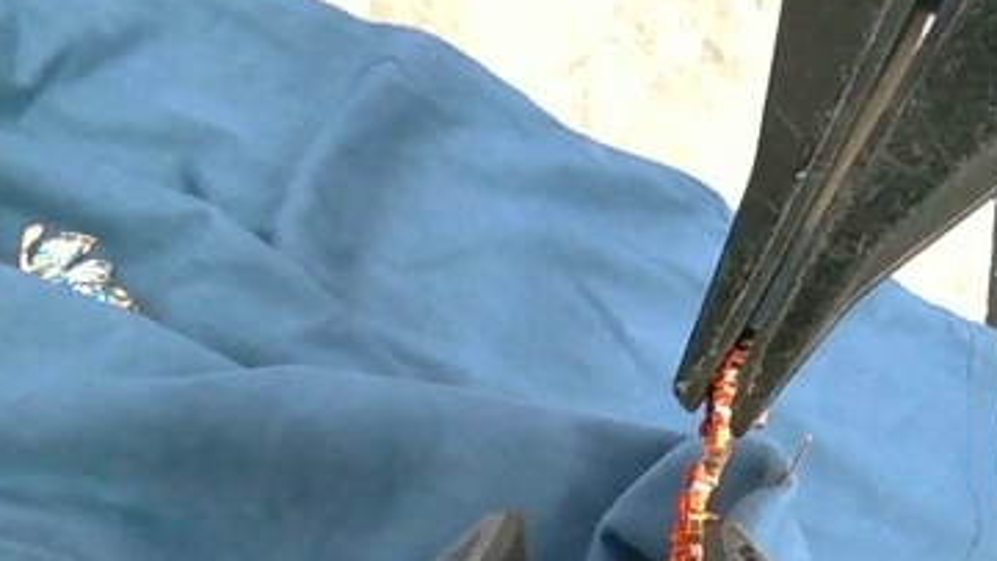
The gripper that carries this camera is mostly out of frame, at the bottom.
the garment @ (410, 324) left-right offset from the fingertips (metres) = 0.068 to the left
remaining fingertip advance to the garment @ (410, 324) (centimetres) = 14.1
